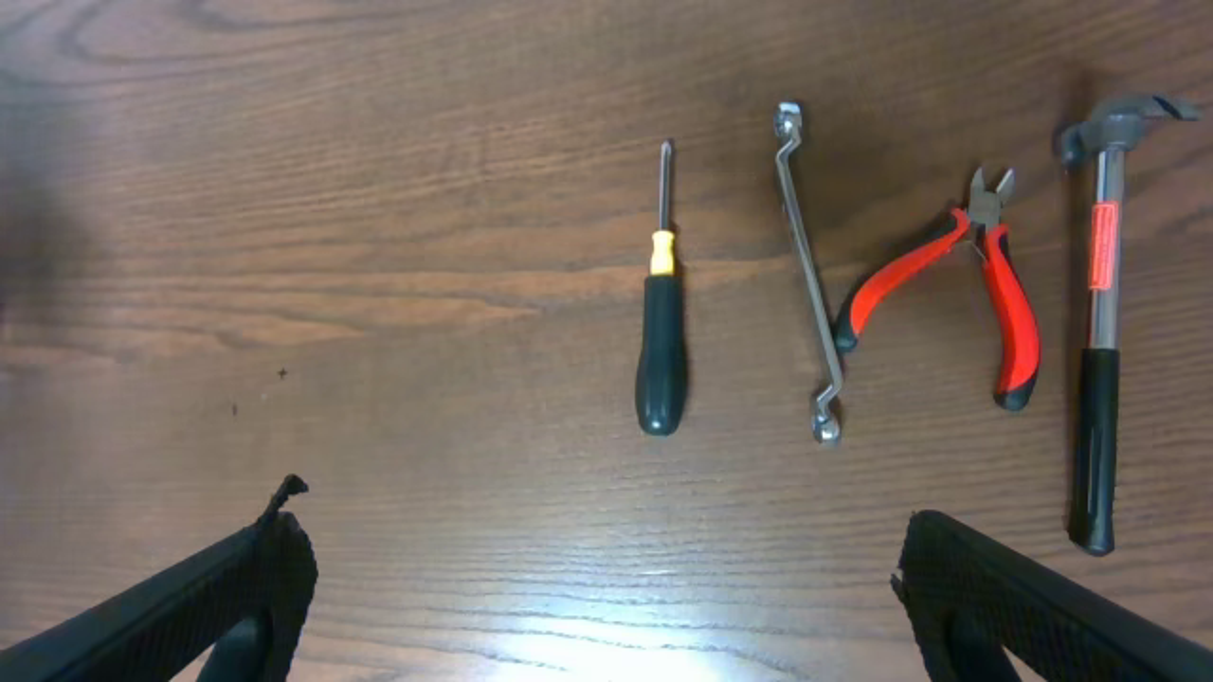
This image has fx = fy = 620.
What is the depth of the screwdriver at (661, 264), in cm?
31.8
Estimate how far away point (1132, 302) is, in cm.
25.9
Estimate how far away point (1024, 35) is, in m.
0.286
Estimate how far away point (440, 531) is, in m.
0.319
